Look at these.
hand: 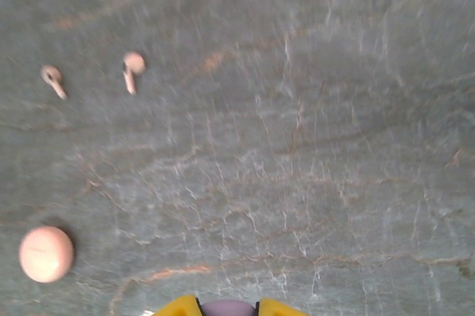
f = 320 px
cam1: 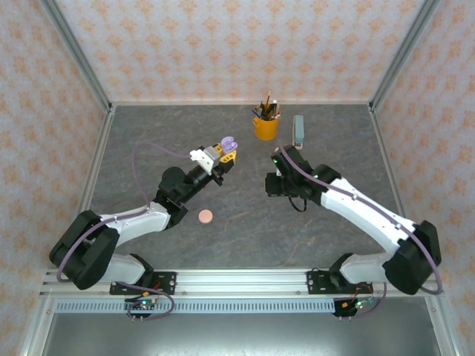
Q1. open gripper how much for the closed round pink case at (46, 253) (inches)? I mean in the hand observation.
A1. 1.9

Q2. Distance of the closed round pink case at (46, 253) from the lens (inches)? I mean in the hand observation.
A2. 10.9

